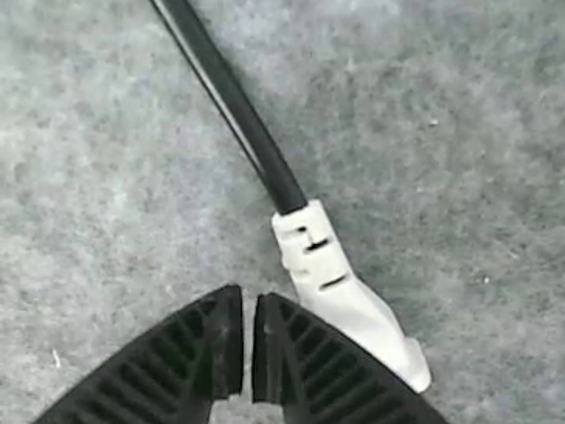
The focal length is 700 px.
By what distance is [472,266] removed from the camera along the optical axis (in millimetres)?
131

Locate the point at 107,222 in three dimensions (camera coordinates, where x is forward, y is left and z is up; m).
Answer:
(0.130, 0.032, -0.002)

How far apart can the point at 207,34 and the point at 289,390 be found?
0.193ft

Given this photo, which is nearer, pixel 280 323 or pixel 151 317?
pixel 280 323

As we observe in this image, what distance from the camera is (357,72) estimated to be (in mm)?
118

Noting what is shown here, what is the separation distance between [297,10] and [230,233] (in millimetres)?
42

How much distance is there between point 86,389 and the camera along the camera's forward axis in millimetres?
98

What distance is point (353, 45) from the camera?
0.381 feet

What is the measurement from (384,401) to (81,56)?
7.4 centimetres

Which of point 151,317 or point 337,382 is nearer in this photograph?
point 337,382

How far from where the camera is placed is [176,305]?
0.136 metres

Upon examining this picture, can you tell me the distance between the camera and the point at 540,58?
116 mm

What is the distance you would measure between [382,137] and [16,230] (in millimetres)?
69

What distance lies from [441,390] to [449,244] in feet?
0.106

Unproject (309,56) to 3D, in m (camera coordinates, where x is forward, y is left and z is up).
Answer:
(0.117, -0.005, 0.026)

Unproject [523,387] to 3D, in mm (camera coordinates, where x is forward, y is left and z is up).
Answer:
(140, -49, -35)

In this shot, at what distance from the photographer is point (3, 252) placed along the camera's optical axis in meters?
0.132

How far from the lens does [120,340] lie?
139 millimetres

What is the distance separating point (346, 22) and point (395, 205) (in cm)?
3.4

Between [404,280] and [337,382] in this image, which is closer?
[337,382]

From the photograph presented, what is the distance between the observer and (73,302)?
136mm
